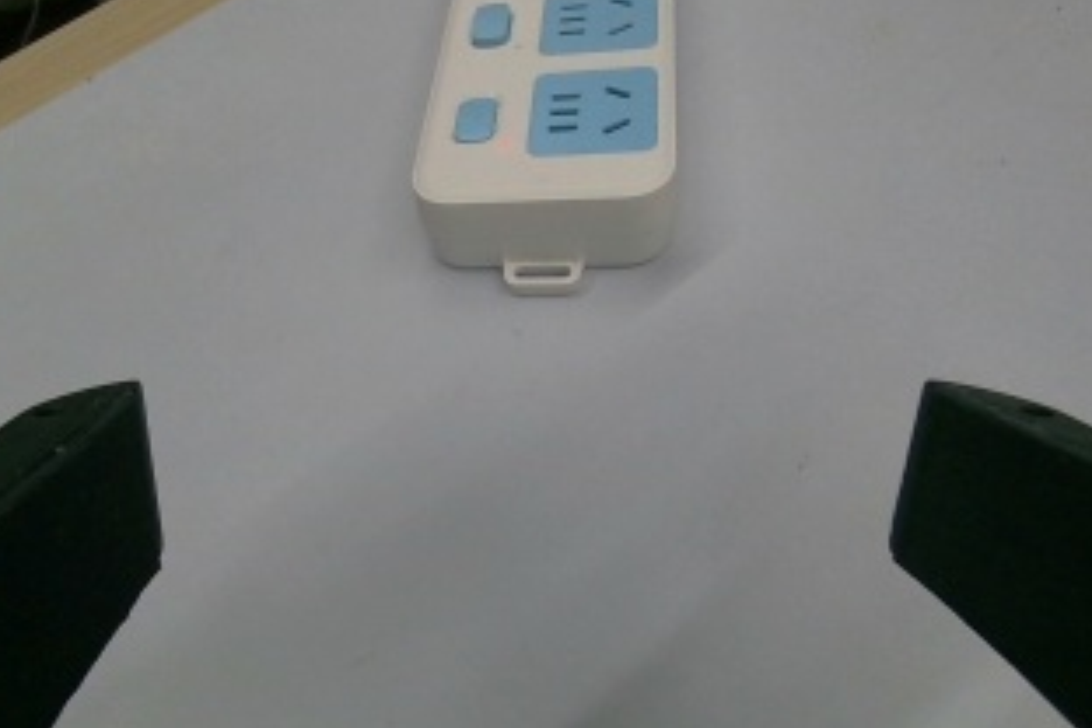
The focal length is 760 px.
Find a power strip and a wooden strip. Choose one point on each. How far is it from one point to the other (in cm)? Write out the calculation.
Power strip: at (544, 176), depth ~ 19.9 cm
Wooden strip: at (50, 68), depth ~ 36.9 cm
Difference in the image plane ~ 24.8 cm
Depth difference = 36.9 - 19.9 = 17.0 cm
Straight-line distance = sqrt(difference in the image plane**2 + depth difference**2) = sqrt(24.8**2 + 17.0**2) = 30.1 cm
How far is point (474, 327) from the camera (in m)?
0.213
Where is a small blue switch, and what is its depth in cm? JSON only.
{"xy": [491, 19], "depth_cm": 23.8}
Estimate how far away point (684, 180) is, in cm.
22.7
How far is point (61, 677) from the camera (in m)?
0.073
